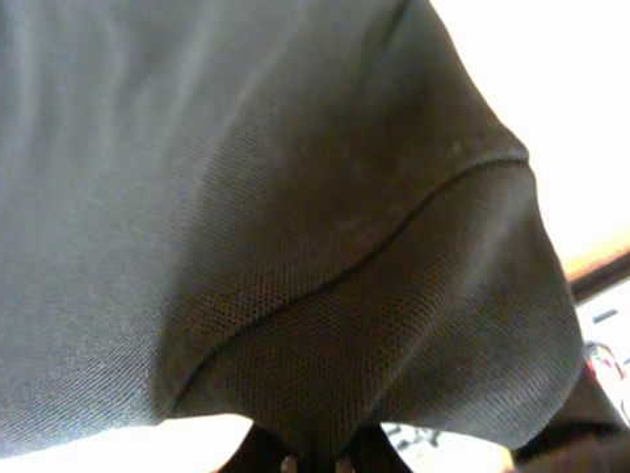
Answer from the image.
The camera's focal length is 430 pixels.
(1) More than 18 cm between the camera and pixel (568, 259)? Reply YES or NO.
Solution: YES.
(2) Tell me how far it is between pixel (559, 133) and pixel (524, 37). (Unit: centimeters)
Solution: 5.7 cm.
(3) Need depth of pixel (515, 42) from the camera. (Unit: centimeters)
Solution: 21.9 cm.
(4) Report the depth value at pixel (622, 317). (Unit: centimeters)
Solution: 27.6 cm.
(5) Looking at this photo, what's the depth of pixel (524, 37)? (Unit: centimeters)
Solution: 21.8 cm.
